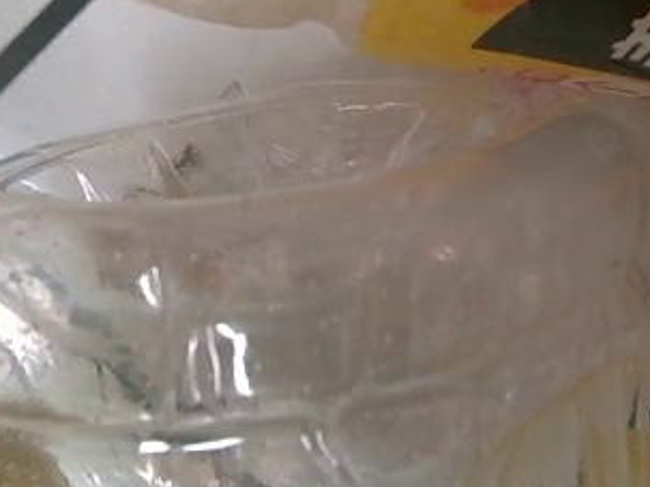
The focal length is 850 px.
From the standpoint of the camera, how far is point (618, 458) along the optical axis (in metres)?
0.087

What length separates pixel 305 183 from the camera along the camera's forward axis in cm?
11.3

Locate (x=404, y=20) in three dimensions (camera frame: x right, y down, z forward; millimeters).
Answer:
(6, -18, 66)

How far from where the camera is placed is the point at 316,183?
0.113 metres

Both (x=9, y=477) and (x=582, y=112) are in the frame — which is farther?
(x=582, y=112)

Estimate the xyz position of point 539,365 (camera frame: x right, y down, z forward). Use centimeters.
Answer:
(2.9, 1.6, 11.7)

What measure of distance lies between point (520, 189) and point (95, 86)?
5.9 centimetres

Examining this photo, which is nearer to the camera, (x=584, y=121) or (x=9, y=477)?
(x=9, y=477)

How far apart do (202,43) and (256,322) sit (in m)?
0.037

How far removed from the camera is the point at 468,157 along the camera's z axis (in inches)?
4.46

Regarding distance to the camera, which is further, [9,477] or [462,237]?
[462,237]

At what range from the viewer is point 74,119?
112 millimetres

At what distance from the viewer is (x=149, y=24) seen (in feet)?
0.361

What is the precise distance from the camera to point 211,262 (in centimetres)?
11.1

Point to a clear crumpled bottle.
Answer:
[275,258]

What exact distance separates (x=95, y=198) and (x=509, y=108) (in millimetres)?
57

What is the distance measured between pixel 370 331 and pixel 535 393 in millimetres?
25

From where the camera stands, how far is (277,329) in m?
0.109
